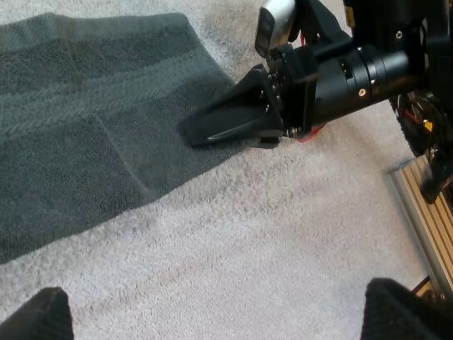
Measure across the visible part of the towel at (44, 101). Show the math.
True span ≈ 14.4 cm
Edge pixels: (16, 22), (90, 227)
Span in the image = √((90 − 16)² + (227 − 22)²) = 218 px
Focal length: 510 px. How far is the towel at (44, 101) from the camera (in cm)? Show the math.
Distance from the camera = focal length × true span / span in the image = 510 × 14.4 / 218 = 33.7 cm
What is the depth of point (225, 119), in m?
0.38
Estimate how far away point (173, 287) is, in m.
0.35
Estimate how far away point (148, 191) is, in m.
0.36
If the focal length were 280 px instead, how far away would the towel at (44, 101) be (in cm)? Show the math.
Distance from the camera = focal length × true span / span in the image = 280 × 14.4 / 218 = 18.5 cm
